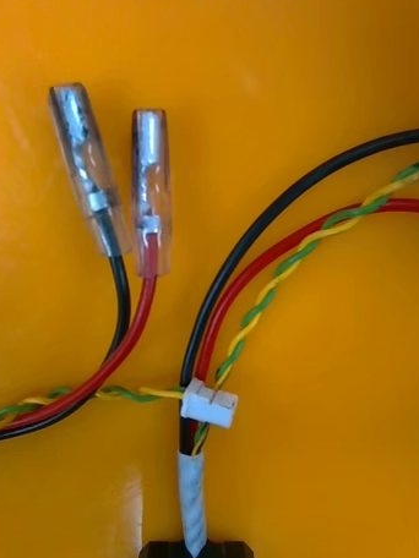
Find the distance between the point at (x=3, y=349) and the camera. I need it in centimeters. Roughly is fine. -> 8 centimeters.
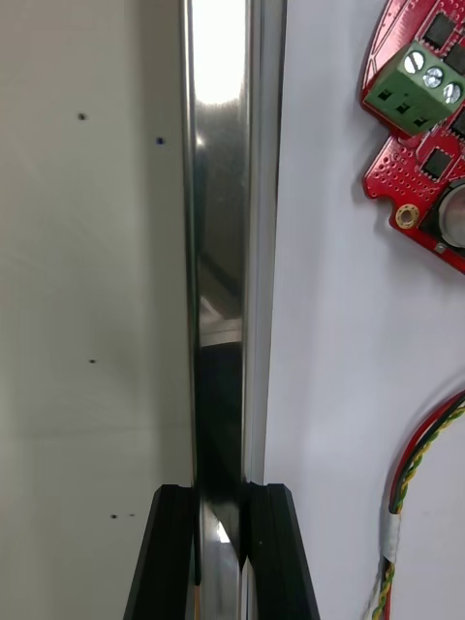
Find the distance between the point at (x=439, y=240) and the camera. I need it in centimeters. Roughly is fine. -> 11 centimeters.
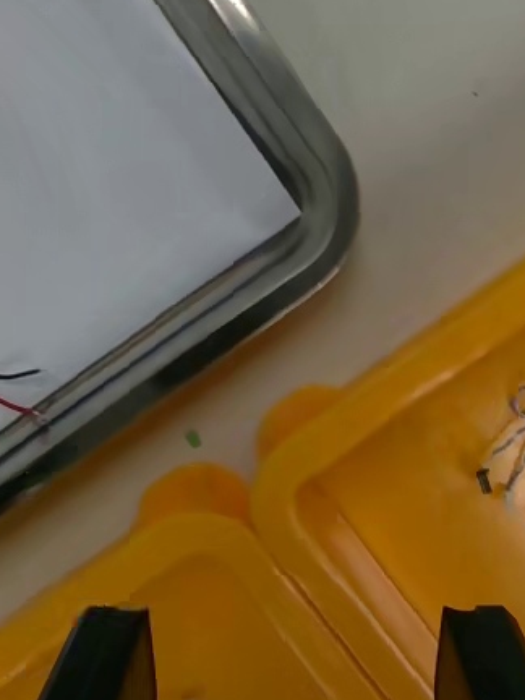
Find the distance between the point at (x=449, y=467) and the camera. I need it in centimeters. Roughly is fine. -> 29 centimeters.
